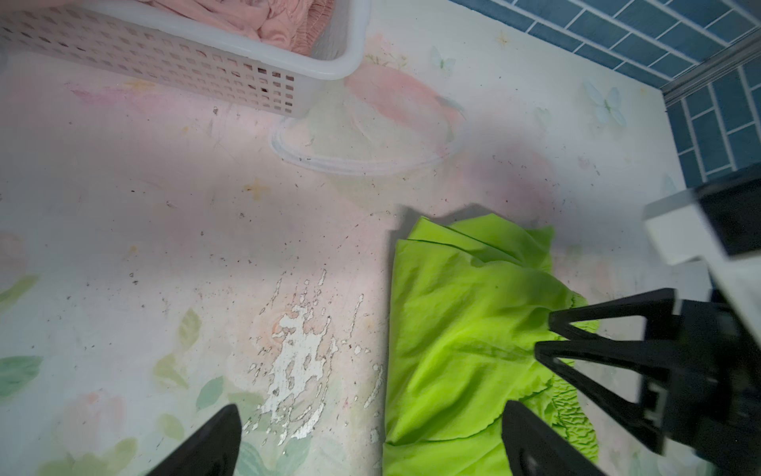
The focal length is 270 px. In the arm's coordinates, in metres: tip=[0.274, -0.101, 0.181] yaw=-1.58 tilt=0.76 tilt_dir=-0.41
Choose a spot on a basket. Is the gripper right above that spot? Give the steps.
Basket: pixel (123, 37)
Where the gripper would land: (304, 358)
Offset right in the image ≈ -0.145 m
Offset up in the image ≈ 0.219 m
Image right, in the arm's axes = (cos(yaw), sin(yaw)) = (cos(-1.58), sin(-1.58)) = (-0.009, -1.000)
Image up, in the arm's axes = (-sin(yaw), cos(yaw)) = (1.000, -0.009)
Move = offset right × image right + offset up × image up = -0.145 × (-0.009, -1.000) + 0.219 × (1.000, -0.009) = (0.220, 0.143) m
New position = tip + move = (0.274, -0.101) + (0.220, 0.143) = (0.494, 0.042) m
Length of the move = √(0.220² + 0.143²) = 0.262 m
Lined up (within 0.02 m)? 0.262 ≥ 0.02, so no
